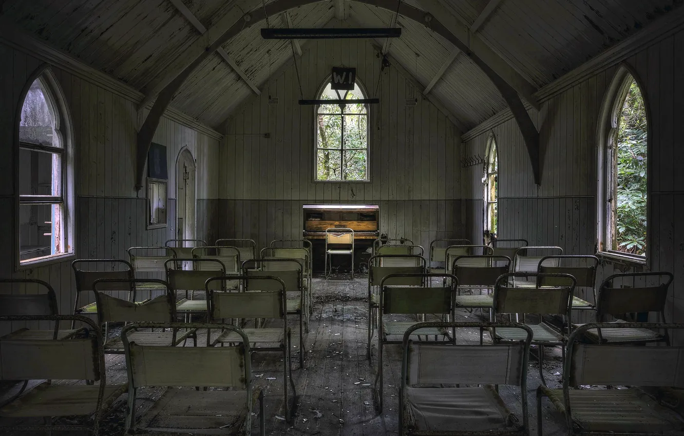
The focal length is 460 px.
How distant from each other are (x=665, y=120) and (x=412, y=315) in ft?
11.4

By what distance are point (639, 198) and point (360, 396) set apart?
136 inches

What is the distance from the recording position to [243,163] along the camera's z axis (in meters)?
10.9

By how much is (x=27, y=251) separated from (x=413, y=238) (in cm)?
750

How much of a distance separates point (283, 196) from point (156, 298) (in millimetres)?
8149

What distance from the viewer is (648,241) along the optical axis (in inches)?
161

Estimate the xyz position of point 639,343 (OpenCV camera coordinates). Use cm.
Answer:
(208, 88, 322)

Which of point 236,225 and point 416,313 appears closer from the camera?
point 416,313

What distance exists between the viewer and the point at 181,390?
229 cm

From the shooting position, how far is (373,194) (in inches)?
427

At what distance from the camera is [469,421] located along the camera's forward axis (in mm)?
1925

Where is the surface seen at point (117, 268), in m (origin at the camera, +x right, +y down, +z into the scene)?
(-2.92, 0.66, 6.01)

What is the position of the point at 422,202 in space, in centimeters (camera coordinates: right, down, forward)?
(190, -37, 1087)

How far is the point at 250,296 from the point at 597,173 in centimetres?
416

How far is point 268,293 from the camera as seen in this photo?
2963 mm

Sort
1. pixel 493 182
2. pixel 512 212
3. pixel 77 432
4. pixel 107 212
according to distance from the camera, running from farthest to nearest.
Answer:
pixel 493 182
pixel 512 212
pixel 107 212
pixel 77 432

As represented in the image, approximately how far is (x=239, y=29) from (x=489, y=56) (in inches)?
139

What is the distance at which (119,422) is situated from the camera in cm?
291

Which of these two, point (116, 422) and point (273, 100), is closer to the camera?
point (116, 422)

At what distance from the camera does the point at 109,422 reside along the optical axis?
2.91 meters

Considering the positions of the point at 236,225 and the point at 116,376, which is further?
the point at 236,225

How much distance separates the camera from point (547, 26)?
514 cm

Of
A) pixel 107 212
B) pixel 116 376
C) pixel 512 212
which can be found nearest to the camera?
pixel 116 376
